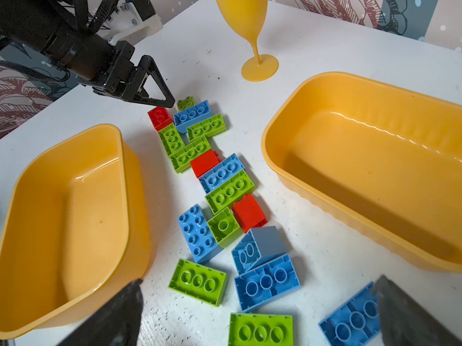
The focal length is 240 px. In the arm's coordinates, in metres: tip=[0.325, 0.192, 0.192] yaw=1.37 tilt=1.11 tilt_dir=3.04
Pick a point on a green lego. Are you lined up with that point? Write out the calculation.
Green lego: at (260, 334)
Where the gripper would land if it went straight down: (295, 320)
Offset right in the image ≈ -0.036 m
Offset up in the image ≈ -0.010 m
Image right, in the arm's axes = (cos(yaw), sin(yaw)) = (cos(1.37), sin(1.37)) = (0.199, 0.980)
Image up, in the arm's axes = (-sin(yaw), cos(yaw)) = (-0.980, 0.199)
Move = offset right * image right + offset up * image up = -0.036 * (0.199, 0.980) + (-0.010) * (-0.980, 0.199) = (0.003, -0.037) m
Goal = tip + move = (0.325, 0.192) + (0.003, -0.037) = (0.328, 0.155) m
Length of the move = sqrt(0.003^2 + (-0.037)^2) = 0.037 m
Lined up (within 0.02 m)? 0.037 >= 0.02, so no
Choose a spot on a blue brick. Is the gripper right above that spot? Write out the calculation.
Blue brick: at (267, 282)
Where the gripper would land if it went straight down: (295, 320)
Offset right in the image ≈ -0.026 m
Offset up in the image ≈ 0.031 m
Image right, in the arm's axes = (cos(yaw), sin(yaw)) = (cos(1.37), sin(1.37)) = (0.199, 0.980)
Image up, in the arm's axes = (-sin(yaw), cos(yaw)) = (-0.980, 0.199)
Move = offset right * image right + offset up * image up = -0.026 * (0.199, 0.980) + 0.031 * (-0.980, 0.199) = (-0.036, -0.019) m
Goal = tip + move = (0.325, 0.192) + (-0.036, -0.019) = (0.289, 0.173) m
Length of the move = sqrt((-0.036)^2 + (-0.019)^2) = 0.041 m
Lined up (within 0.02 m)? 0.041 >= 0.02, so no
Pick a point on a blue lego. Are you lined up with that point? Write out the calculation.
Blue lego: at (260, 246)
Where the gripper would land if it went straight down: (295, 320)
Offset right in the image ≈ -0.028 m
Offset up in the image ≈ 0.061 m
Image right, in the arm's axes = (cos(yaw), sin(yaw)) = (cos(1.37), sin(1.37)) = (0.199, 0.980)
Image up, in the arm's axes = (-sin(yaw), cos(yaw)) = (-0.980, 0.199)
Move = offset right * image right + offset up * image up = -0.028 * (0.199, 0.980) + 0.061 * (-0.980, 0.199) = (-0.065, -0.015) m
Goal = tip + move = (0.325, 0.192) + (-0.065, -0.015) = (0.260, 0.177) m
Length of the move = sqrt((-0.065)^2 + (-0.015)^2) = 0.067 m
Lined up (within 0.02 m)? 0.067 >= 0.02, so no
